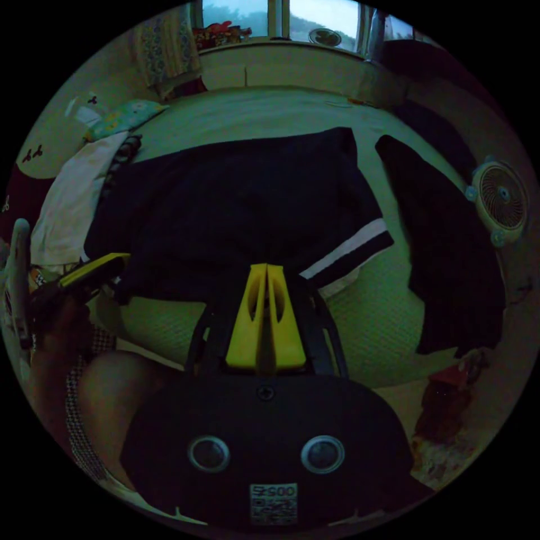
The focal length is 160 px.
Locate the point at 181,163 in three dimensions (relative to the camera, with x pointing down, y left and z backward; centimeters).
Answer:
(-21.8, 17.6, -23.5)

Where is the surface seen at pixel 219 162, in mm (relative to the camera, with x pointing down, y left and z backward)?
(-204, 94, -234)

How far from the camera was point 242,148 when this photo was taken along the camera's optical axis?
0.244 metres

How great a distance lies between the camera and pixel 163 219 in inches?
7.86

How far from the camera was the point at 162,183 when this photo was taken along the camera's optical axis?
0.216 metres

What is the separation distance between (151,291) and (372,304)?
281 millimetres

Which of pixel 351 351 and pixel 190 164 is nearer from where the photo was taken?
pixel 351 351

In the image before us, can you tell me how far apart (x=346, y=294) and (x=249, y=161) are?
10.18 inches

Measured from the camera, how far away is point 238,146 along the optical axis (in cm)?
24.6

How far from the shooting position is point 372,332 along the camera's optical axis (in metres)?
0.157

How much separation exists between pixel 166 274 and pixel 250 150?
25.9 centimetres

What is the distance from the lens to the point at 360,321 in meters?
0.160

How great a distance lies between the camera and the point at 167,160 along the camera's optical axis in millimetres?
239

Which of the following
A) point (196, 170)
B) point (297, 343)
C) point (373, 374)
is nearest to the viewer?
point (297, 343)

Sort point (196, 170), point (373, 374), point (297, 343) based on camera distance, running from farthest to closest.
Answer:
point (196, 170)
point (373, 374)
point (297, 343)

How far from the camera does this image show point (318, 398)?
4.3 cm

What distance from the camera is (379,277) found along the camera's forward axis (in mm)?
173

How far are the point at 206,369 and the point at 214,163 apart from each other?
1.011 feet

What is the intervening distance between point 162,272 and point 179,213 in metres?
0.093

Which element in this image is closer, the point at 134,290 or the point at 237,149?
the point at 134,290

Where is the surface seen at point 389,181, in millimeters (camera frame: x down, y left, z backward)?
(-177, -225, -217)

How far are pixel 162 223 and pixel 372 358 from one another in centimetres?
34.1

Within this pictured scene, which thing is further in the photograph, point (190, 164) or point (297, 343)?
point (190, 164)
